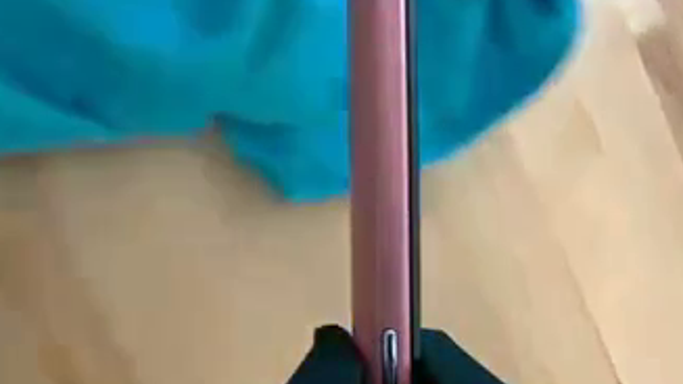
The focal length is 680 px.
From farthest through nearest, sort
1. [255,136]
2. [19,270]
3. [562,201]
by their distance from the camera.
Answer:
1. [562,201]
2. [255,136]
3. [19,270]

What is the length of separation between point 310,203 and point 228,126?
0.041m

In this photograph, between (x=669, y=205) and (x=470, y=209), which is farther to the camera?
(x=669, y=205)

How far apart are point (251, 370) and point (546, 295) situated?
135 mm

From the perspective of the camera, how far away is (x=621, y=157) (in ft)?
1.062

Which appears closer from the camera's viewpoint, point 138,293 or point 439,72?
point 138,293

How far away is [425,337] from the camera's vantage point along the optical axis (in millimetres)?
100

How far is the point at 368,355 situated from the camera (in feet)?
0.289

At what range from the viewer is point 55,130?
0.211 m

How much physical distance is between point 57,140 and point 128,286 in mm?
51

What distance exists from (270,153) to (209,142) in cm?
2.2

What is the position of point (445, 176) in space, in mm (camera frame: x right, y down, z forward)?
(43, -6, 280)

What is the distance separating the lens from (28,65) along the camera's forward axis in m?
0.211

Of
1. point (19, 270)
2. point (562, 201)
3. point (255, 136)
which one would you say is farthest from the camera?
point (562, 201)

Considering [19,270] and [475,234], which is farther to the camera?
[475,234]

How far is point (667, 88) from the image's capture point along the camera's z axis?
1.129 ft

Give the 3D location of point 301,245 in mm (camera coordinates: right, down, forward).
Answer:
(-15, 20, 249)

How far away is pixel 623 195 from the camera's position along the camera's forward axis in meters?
0.321

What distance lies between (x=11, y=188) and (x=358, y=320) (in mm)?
161

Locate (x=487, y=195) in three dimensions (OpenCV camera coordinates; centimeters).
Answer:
(6.1, 0.2, 28.7)

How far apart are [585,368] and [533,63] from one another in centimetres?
13.5

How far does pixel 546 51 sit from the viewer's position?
0.262 metres

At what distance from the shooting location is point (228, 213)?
0.239 meters
